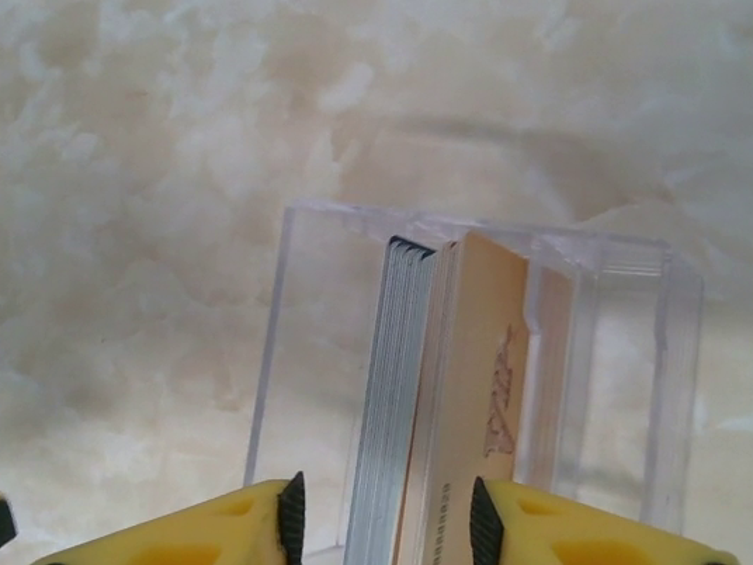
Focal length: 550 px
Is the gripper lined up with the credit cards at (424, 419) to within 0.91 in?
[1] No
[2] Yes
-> 2
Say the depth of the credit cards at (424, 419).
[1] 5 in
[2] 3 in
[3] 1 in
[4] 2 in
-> 1
